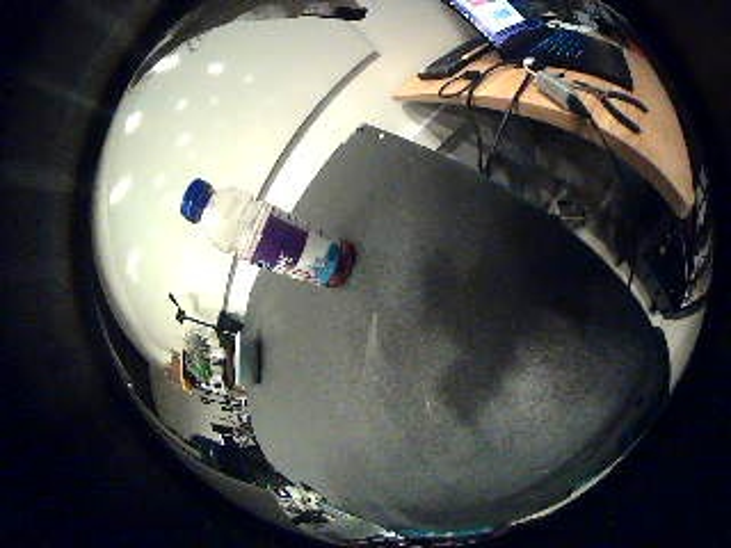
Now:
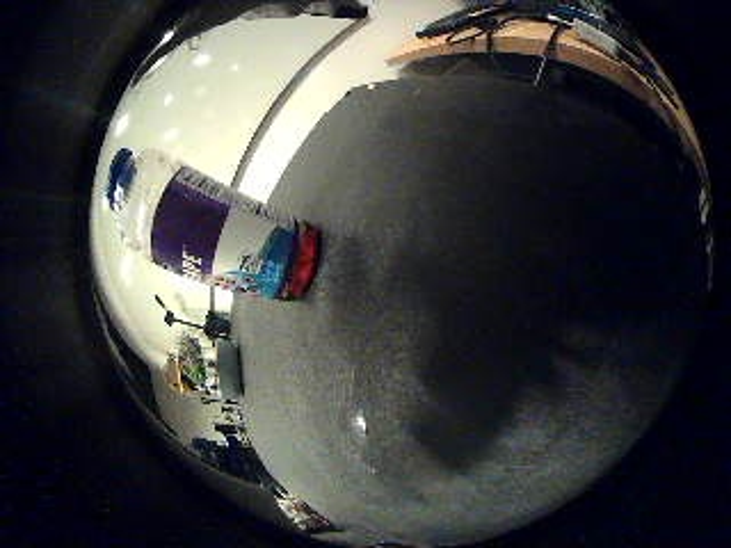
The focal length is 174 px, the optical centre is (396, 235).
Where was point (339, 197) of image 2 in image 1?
[363, 226]
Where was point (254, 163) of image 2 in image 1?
[278, 183]
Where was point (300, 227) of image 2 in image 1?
[343, 243]
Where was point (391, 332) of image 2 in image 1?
[391, 290]
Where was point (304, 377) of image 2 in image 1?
[340, 331]
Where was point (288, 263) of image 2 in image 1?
[338, 264]
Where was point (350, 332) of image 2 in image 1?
[372, 295]
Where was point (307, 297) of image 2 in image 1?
[344, 284]
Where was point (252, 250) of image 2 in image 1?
[320, 255]
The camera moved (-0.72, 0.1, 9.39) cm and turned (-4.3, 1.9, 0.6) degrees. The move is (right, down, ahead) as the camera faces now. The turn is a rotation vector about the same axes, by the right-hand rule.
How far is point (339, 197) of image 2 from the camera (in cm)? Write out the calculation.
Same point in image 1: (363, 226)
Lens distortion: small
With the camera's turn undone = (363, 226) rotated by (4.3, -1.9, -0.6) degrees = (357, 213)
Parallax in x = 357 − 339 = 18 px
Pixels from centre = 357 − 396 = -39 px
Depth = (focal length × move right − pixels from centre × move ahead) / parallax = (174 × (-0.72) − (-39) × 9.39) / 18 = (-125.28 − (-366.21)) / 18 = 240.93 / 18 = 13.4 cm
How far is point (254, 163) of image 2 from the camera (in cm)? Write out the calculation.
Same point in image 1: (278, 183)
Lens distortion: too large to triangulate
Depth by eye ≈ 43.2 cm
